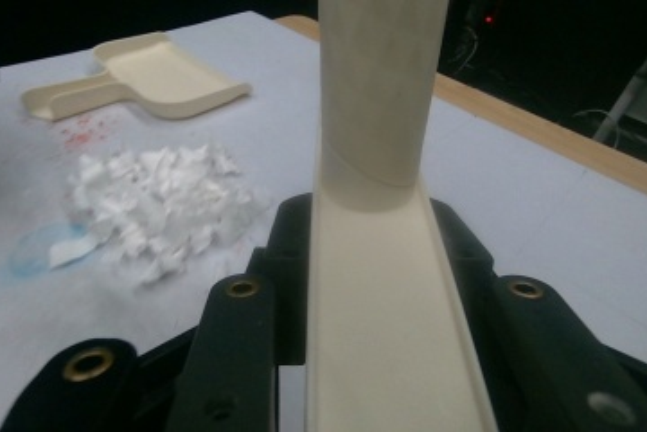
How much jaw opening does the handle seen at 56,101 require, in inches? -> 1.2
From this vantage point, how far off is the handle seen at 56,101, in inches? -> 13.8
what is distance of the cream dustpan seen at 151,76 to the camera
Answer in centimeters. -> 42.8
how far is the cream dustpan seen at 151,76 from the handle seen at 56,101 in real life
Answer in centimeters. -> 10.5
